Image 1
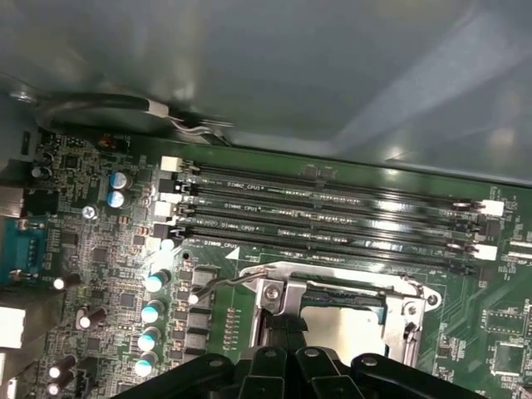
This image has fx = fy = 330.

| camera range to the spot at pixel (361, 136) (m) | 0.12 |
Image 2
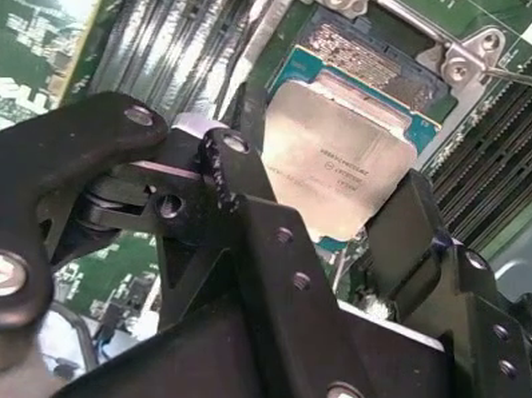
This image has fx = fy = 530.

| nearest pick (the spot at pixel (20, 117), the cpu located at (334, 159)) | cpu located at (334, 159) |
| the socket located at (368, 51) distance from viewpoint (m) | 0.17 |
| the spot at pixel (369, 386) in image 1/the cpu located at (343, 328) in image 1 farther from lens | cpu located at (343, 328) in image 1 |
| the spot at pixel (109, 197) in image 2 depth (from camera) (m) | 0.10 |
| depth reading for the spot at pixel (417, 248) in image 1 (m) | 0.17 |
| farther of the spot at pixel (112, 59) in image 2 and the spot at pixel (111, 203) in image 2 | spot at pixel (112, 59) in image 2 |
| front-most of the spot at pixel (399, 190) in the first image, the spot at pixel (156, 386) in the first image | spot at pixel (156, 386) in the first image |
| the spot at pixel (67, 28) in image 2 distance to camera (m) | 0.17 |
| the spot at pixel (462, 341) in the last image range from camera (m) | 0.09 |
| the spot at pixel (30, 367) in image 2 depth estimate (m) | 0.07 |
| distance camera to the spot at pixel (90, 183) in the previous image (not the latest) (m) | 0.16 |
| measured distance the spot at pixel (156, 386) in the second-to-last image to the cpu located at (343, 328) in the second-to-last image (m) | 0.10 |
